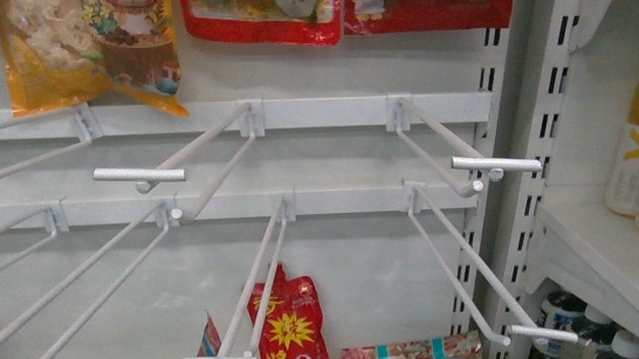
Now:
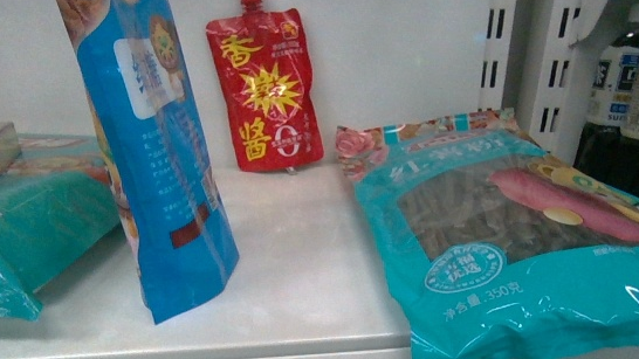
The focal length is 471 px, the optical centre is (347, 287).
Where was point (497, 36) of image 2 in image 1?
[466, 282]
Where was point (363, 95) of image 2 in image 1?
[361, 324]
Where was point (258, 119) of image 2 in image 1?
[281, 351]
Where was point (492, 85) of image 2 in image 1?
[462, 311]
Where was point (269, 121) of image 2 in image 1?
[290, 352]
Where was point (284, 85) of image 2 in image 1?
[301, 325]
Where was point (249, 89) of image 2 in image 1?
[275, 330]
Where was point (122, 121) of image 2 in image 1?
out of view
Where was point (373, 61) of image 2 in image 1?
[370, 303]
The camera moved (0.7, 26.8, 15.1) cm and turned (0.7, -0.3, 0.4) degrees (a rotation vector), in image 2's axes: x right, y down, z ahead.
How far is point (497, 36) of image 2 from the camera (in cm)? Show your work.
Match in image 1: (466, 282)
Lens distortion: small
With the camera's turn undone = (466, 282) rotated by (-0.7, 0.3, -0.4) degrees = (469, 287)
Disparity in y = 287 − 36 = 251 px
Pixels from centre = 287 − 287 = 0 px
Depth = (focal length × move down − pixels from centre × move ahead) / disparity = (471 × 26.8 − 0 × 15.1) / 251 = (12622.8 − 0) / 251 = 12622.8 / 251 = 50.3 cm
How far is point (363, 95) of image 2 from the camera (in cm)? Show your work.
Match in image 1: (361, 324)
Lens distortion: small
With the camera's turn undone = (361, 324) rotated by (-0.7, 0.3, -0.4) degrees = (364, 330)
Disparity in y = 330 − 95 = 235 px
Pixels from centre = 330 − 287 = 43 px
Depth = (focal length × move down − pixels from centre × move ahead) / disparity = (471 × 26.8 − 43 × 15.1) / 235 = (12622.8 − 649.3) / 235 = 11973.5 / 235 = 51.0 cm
